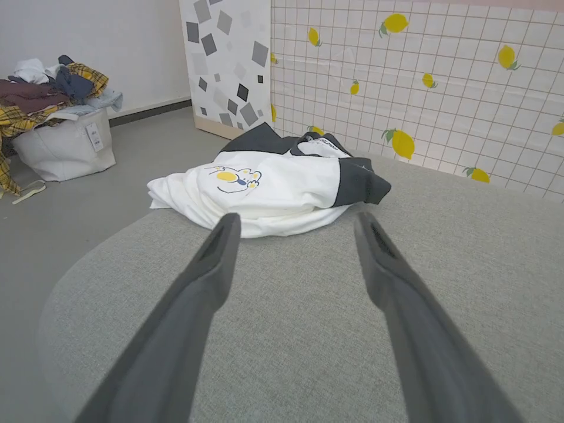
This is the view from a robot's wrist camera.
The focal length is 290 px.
### Tell which is farther away: the garment @ (269, 181) or the spot at pixel (370, 46).
the spot at pixel (370, 46)

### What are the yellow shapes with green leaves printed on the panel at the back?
Lemons

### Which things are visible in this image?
A crumpled garment, a grey surface, two gripper fingers, patterned panels and a white container heaped with clothes are visible.

### Give me the range from the camera to the spot at pixel (519, 362).
8.2 inches

### The spot at pixel (225, 332) or the spot at pixel (11, 160): which one is nearer the camera?
the spot at pixel (225, 332)

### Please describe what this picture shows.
The picture shows two dark gripper fingers above a grey surface on which a crumpled garment lies, with patterned panels and a full container of fabric items in the background.

